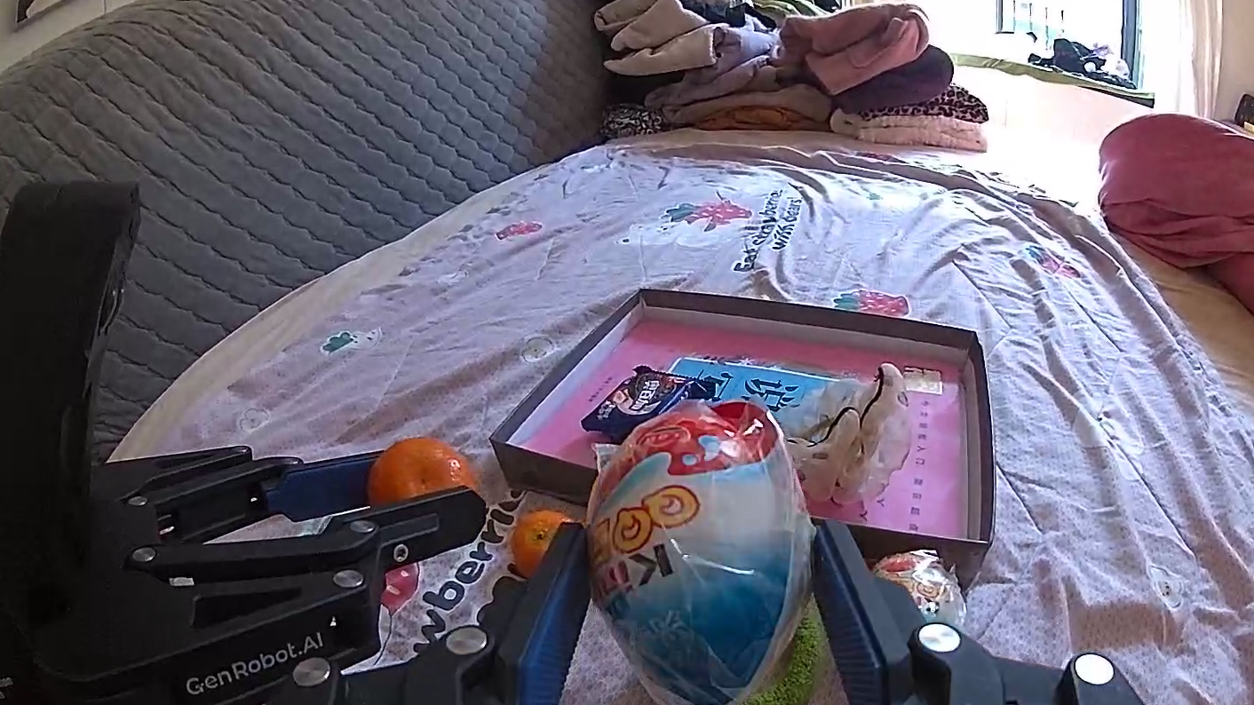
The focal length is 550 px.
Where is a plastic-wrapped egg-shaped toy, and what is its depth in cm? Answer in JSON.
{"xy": [702, 556], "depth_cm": 9.2}
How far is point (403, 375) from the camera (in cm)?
44.7
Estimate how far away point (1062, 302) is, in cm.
47.7
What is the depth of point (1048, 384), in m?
0.383
